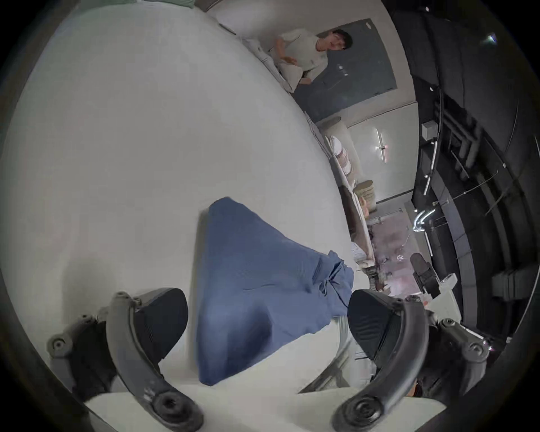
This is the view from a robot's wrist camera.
### please estimate depth for the spot at pixel (297, 209)
Looking through the camera, the spot at pixel (297, 209) is about 0.31 m away.

### How distant is the spot at pixel (142, 232) from the spot at pixel (258, 157)?
The estimated distance from the spot at pixel (142, 232) to the spot at pixel (258, 157) is 0.20 m.

### how far is the spot at pixel (389, 234) from the spot at pixel (297, 209) in real life
The distance of the spot at pixel (297, 209) from the spot at pixel (389, 234) is about 7.64 m.

### I'd like the distance from the camera to the spot at pixel (385, 123).
Relative to the camera, the spot at pixel (385, 123) sits at a depth of 2.38 m.

### Which sits closer to the camera, the spot at pixel (258, 157) or the spot at pixel (351, 107), in this frame?
Between the spot at pixel (258, 157) and the spot at pixel (351, 107), the one closer to the camera is the spot at pixel (258, 157).

### Depth check: is the spot at pixel (336, 157) in front of the spot at pixel (389, 234) from the camera's point of view?
Yes

### Give me the depth of the spot at pixel (142, 232).
The spot at pixel (142, 232) is at a depth of 0.09 m.

